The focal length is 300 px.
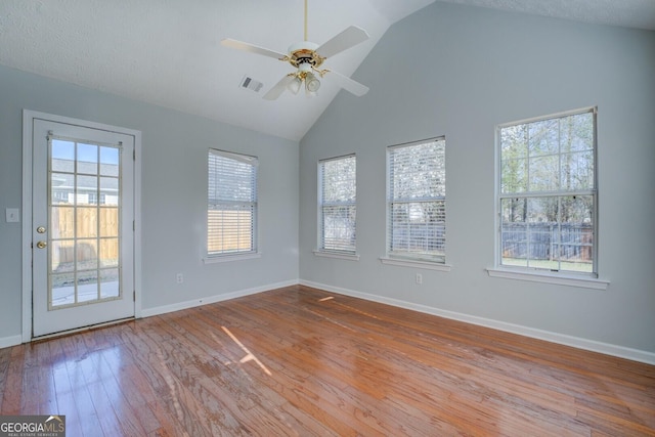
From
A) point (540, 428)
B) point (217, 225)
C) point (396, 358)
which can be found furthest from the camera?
point (217, 225)

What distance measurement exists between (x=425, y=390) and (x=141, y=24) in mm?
4090

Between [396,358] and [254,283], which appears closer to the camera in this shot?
[396,358]

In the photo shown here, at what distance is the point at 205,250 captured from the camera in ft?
14.0

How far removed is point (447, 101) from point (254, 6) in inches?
95.3

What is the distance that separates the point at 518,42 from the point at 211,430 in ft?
14.0

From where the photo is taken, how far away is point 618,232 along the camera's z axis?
263 cm

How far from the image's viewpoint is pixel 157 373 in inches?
93.1

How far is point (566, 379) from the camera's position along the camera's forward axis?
2.29 meters

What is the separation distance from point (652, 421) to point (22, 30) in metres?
5.57

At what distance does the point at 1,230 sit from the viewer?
2834 millimetres

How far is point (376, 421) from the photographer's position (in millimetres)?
1813

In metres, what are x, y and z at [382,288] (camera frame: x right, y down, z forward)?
(0.79, 1.01, 4.30)

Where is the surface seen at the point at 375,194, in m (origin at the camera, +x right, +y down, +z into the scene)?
(0.70, -0.35, 4.38)

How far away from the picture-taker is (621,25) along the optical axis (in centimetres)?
252

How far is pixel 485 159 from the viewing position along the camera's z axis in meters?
3.33

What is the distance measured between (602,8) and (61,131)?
201 inches

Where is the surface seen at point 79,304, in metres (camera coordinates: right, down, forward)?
(-2.72, 0.94, 3.25)

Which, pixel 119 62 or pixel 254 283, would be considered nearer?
pixel 119 62

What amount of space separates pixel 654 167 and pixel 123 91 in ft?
17.4

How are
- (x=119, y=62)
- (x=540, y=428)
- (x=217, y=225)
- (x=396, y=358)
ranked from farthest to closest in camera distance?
(x=217, y=225)
(x=119, y=62)
(x=396, y=358)
(x=540, y=428)

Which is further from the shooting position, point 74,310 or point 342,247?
point 342,247

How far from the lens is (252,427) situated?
1.75 meters
